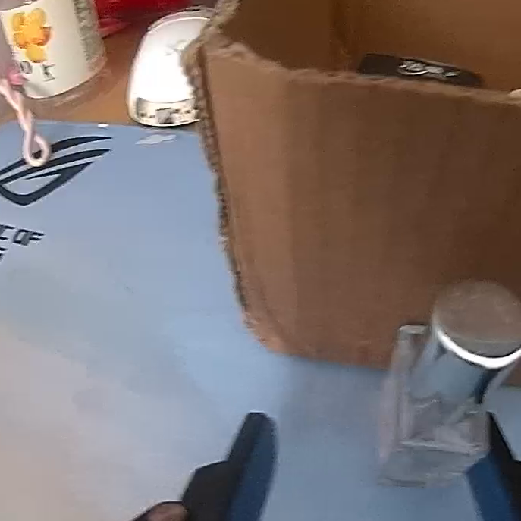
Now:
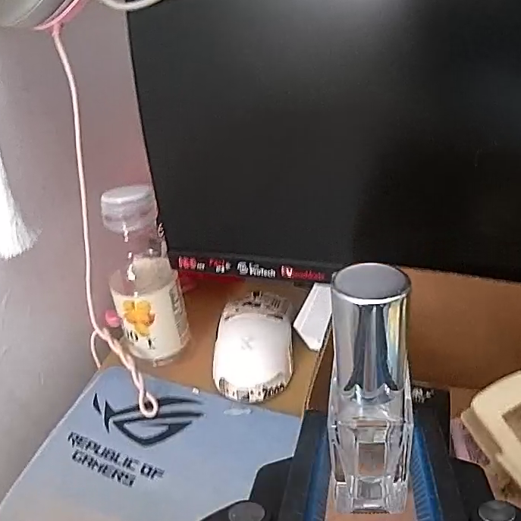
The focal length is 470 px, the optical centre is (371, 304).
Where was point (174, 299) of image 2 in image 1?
[79, 7]
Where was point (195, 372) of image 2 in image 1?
[107, 106]
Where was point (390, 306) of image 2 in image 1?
moved
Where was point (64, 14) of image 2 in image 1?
out of view
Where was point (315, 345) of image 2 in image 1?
hidden
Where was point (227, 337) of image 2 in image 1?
[149, 48]
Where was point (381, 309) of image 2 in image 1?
moved
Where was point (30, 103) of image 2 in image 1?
out of view
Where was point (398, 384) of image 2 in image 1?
moved
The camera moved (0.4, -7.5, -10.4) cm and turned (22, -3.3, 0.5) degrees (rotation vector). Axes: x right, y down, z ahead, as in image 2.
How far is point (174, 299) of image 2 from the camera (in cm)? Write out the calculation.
Same point in image 1: (79, 7)
Lens distortion: too large to triangulate
Depth ≈ 33.8 cm
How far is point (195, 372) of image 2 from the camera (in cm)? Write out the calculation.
Same point in image 1: (107, 106)
Lens distortion: too large to triangulate
Depth ≈ 36.1 cm
